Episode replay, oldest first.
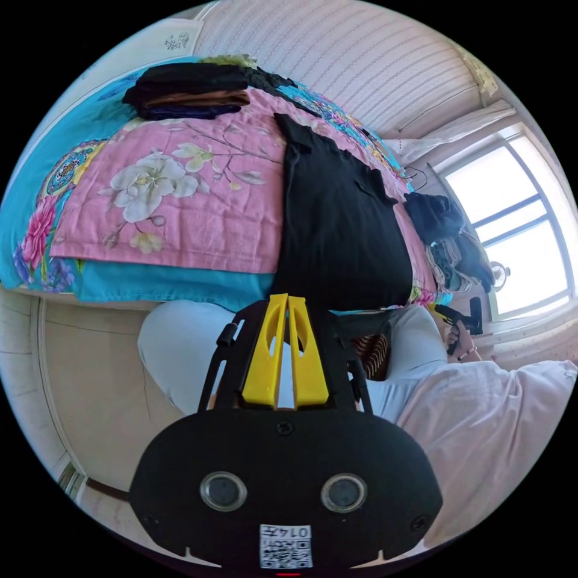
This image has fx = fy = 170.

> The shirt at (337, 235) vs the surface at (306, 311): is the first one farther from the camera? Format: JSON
{"estimate": true}
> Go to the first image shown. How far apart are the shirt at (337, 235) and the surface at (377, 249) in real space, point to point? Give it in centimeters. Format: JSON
{"estimate_cm": 15.7}
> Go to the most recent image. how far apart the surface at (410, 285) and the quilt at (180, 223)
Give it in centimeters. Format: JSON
{"estimate_cm": 65.9}
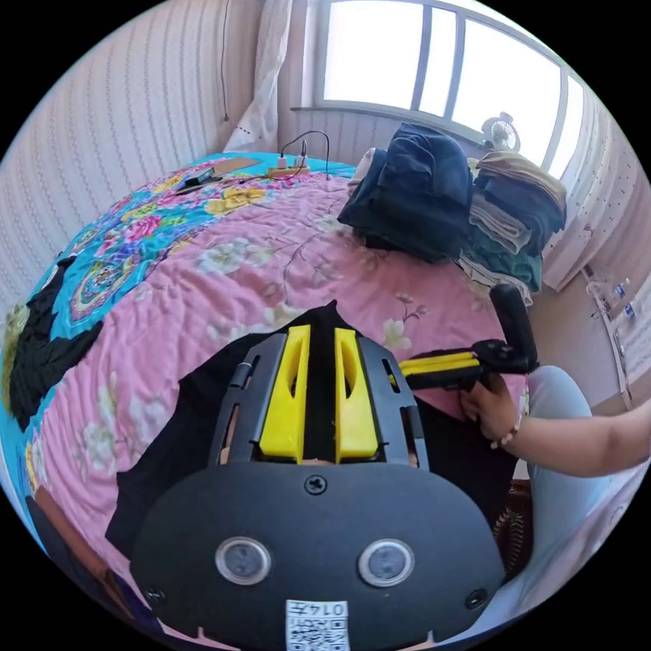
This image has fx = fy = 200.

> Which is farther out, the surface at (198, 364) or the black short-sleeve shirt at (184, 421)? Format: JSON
{"estimate": "surface at (198, 364)"}
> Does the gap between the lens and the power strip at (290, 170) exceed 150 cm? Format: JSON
{"estimate": false}
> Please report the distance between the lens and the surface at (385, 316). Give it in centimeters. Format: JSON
{"estimate_cm": 34.9}
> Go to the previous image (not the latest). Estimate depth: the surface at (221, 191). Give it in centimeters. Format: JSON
{"estimate_cm": 21.9}
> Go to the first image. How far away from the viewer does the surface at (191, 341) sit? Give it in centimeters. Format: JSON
{"estimate_cm": 19.4}
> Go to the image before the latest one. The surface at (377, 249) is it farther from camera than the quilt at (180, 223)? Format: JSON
{"estimate": true}
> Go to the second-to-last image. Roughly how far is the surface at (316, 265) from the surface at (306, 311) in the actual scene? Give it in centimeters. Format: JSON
{"estimate_cm": 20.9}
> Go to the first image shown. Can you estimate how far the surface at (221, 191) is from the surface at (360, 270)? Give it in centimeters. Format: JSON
{"estimate_cm": 31.7}
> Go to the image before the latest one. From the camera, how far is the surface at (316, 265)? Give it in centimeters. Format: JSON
{"estimate_cm": 29.9}
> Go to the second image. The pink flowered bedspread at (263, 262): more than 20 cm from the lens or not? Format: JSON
{"estimate": true}
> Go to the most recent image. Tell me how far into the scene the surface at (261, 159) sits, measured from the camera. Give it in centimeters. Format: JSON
{"estimate_cm": 94.3}
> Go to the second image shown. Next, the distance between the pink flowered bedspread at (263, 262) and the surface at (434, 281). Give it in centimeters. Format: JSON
{"estimate_cm": 37.8}
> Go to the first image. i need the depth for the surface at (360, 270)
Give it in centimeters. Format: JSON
{"estimate_cm": 36.4}
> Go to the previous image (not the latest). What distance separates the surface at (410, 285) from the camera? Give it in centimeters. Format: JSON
{"estimate_cm": 51.3}
